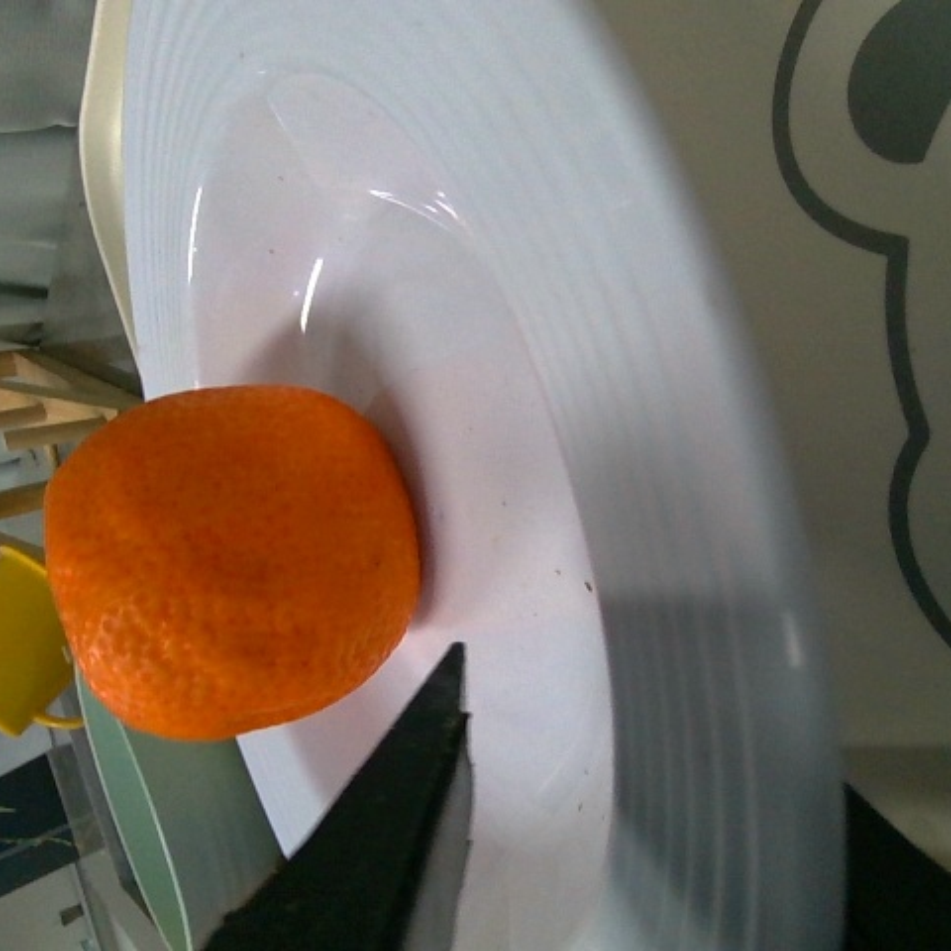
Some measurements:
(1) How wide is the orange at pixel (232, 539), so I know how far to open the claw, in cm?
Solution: 6.2 centimetres
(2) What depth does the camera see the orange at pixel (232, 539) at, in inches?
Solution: 5.0 inches
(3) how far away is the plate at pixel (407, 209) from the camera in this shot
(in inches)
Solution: 5.2 inches
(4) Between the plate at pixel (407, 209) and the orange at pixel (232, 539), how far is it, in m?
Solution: 0.062 metres
